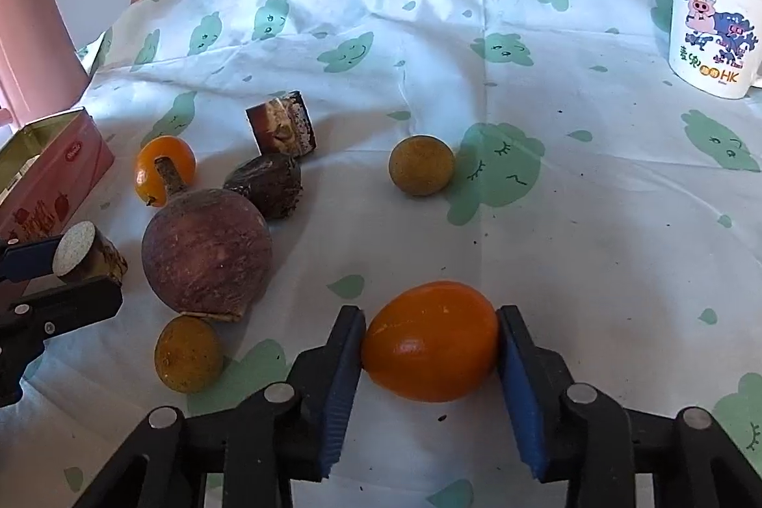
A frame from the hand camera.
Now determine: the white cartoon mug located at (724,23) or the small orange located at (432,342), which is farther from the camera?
the white cartoon mug
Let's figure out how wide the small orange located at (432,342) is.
approx. 3.5 centimetres
